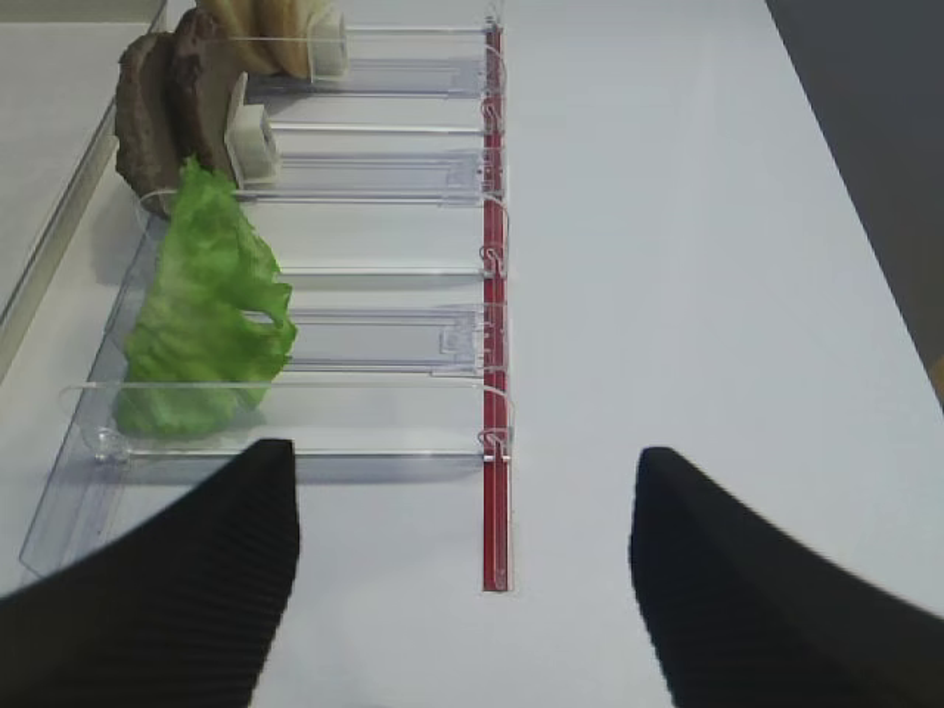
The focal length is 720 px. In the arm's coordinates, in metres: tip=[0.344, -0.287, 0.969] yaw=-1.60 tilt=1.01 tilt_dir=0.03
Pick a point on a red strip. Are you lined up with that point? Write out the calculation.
Red strip: at (497, 384)
Spot straight below the gripper: (507, 678)
Gap right in the image ≈ -0.003 m
Gap up in the image ≈ 0.126 m
Image right, in the arm's axes = (cos(yaw), sin(yaw)) = (cos(-1.60), sin(-1.60)) = (-0.029, -1.000)
Image up, in the arm's axes = (-sin(yaw), cos(yaw)) = (1.000, -0.029)
Move = gap right × image right + gap up × image up = -0.003 × (-0.029, -1.000) + 0.126 × (1.000, -0.029) = (0.126, -0.001) m
Target = tip + move = (0.344, -0.287) + (0.126, -0.001) = (0.470, -0.288) m
Length of the move = √(0.126² + (-0.001)²) = 0.126 m
Lined up (within 0.02 m)? 0.126 ≥ 0.02, so no
